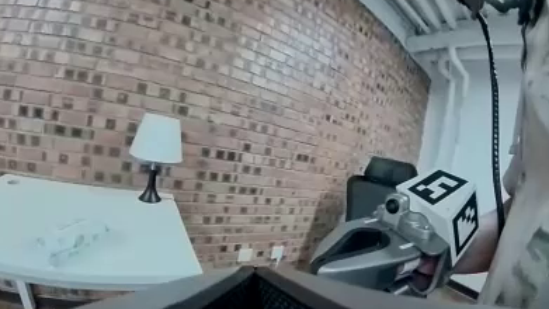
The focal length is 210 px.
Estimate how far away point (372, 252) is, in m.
0.181
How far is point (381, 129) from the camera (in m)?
1.698
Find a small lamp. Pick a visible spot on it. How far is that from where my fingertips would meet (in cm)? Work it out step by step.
Where the fingertips would meet: pixel (264, 263), depth ≈ 11.0 cm
Small lamp: pixel (157, 138), depth ≈ 76.5 cm
Forward = object depth - fingertip depth = 76.5 - 11.0 = 65.5 cm
Right of the fingertips ≈ -35.7 cm
Down from the fingertips ≈ -16.0 cm
Total distance = sqrt(forward^2 + right^2 + down^2) = sqrt(65.5^2 + (-35.7)^2 + (-16.0)^2) = 76.3 cm
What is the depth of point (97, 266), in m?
0.397
